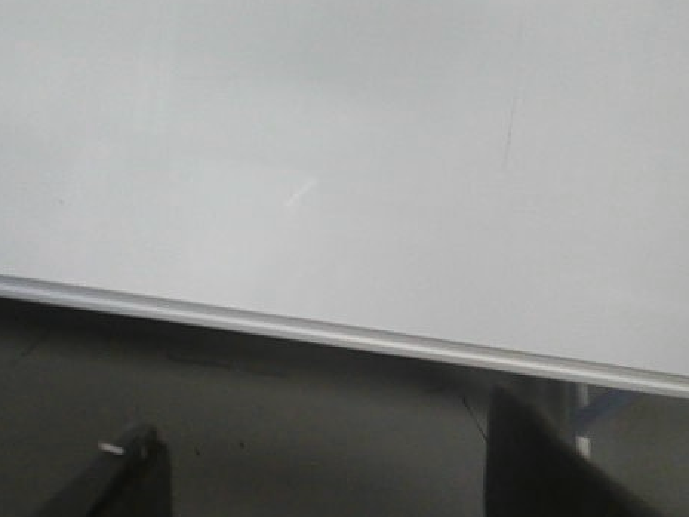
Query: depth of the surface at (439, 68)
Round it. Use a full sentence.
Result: Measured from the camera, the surface at (439, 68) is 39 cm away.
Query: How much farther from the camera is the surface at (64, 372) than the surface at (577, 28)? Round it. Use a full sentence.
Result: Along the optical axis, the surface at (64, 372) is offset behind the surface at (577, 28) by 81 cm.
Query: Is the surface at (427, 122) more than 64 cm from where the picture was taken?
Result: no
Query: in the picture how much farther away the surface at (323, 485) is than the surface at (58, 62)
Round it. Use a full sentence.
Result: From the viewpoint, the surface at (323, 485) is farther than the surface at (58, 62) by approximately 71 cm.
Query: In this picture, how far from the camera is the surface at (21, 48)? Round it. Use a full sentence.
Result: Along the camera's viewing axis, the surface at (21, 48) is 40 cm out.
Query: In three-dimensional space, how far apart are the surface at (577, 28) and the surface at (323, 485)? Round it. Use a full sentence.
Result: In the real scene, the surface at (577, 28) and the surface at (323, 485) are separated by 89 cm, point to point.
